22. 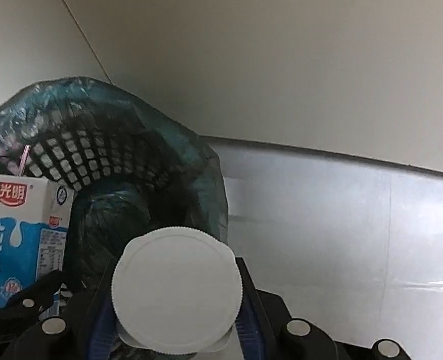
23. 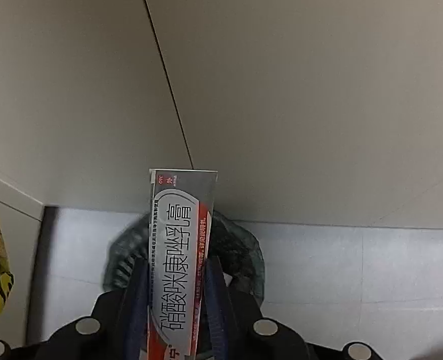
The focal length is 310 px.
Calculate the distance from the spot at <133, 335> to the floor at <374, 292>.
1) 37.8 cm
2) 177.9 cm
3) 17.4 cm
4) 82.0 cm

4

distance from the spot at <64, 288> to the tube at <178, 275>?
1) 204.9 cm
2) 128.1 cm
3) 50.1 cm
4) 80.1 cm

4

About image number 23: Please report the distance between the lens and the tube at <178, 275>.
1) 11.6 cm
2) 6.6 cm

1

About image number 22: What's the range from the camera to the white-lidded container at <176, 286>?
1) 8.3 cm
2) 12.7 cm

1

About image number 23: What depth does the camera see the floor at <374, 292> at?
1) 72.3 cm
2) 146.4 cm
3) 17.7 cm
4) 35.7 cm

1

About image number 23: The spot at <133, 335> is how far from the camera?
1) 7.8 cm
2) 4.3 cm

1

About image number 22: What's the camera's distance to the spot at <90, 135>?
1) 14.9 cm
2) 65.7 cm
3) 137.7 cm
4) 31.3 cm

4

